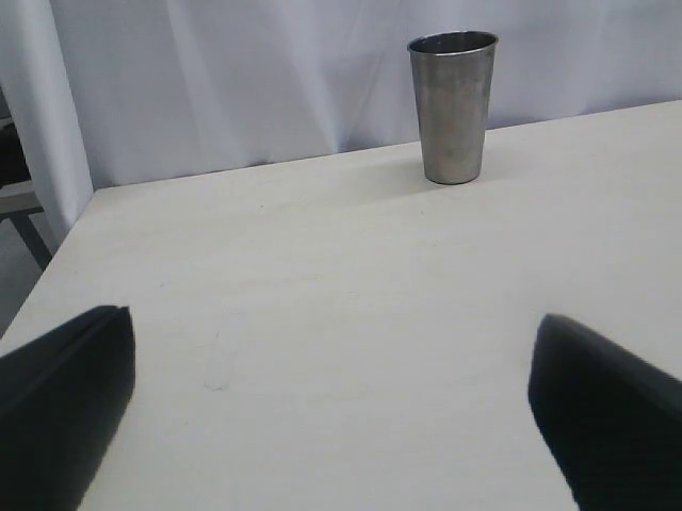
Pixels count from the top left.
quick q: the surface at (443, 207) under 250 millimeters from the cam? no
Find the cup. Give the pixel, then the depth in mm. (451, 104), 510 millimeters
